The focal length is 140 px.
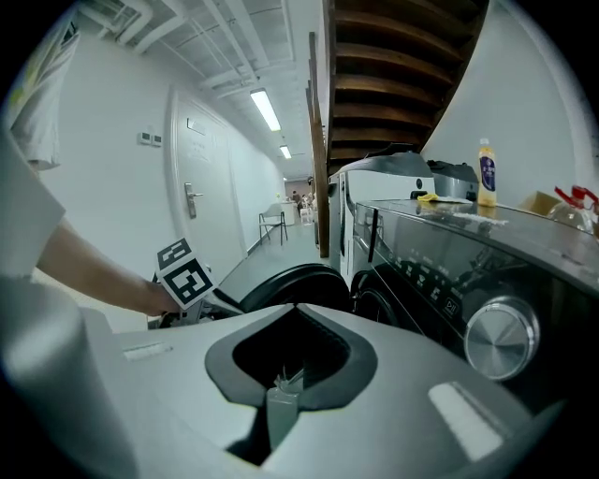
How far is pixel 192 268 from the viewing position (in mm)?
161

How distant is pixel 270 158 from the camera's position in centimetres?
361.7

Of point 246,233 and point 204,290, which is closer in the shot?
point 204,290

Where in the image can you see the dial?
(501, 339)

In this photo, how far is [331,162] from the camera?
1.535m

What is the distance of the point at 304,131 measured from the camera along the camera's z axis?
9.176ft

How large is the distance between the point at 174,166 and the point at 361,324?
4.959 ft

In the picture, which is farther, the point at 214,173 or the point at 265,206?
the point at 265,206

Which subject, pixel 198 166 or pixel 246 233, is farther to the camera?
pixel 246 233

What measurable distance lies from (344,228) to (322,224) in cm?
91.1

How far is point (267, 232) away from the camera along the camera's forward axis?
2.919 meters

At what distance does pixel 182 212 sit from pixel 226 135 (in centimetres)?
140.5

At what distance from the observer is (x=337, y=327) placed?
7.1cm

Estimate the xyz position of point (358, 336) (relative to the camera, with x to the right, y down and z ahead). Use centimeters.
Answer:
(3.1, 5.1, 6.1)

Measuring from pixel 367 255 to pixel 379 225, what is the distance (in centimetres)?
9.9

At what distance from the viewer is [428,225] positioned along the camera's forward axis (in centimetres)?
13.5

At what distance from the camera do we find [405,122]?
0.945 meters

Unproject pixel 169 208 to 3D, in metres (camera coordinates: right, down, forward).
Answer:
(-1.054, -0.237, 0.920)
